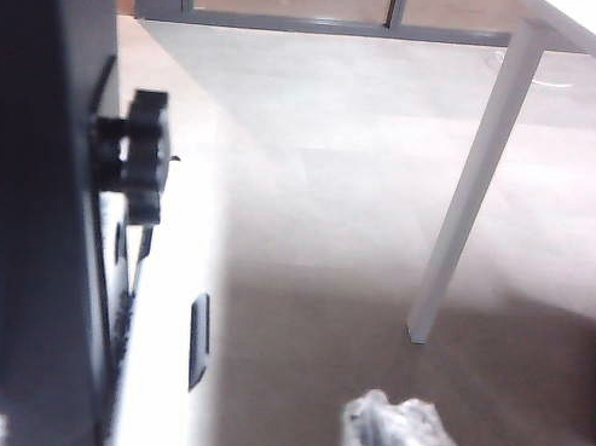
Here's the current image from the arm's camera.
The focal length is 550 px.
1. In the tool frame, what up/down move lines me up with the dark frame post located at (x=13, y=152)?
Go 4.7 cm up.
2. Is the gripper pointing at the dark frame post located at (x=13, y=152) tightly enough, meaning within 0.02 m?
no
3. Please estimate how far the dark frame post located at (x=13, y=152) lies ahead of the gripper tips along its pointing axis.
0.6 cm along the approach axis.
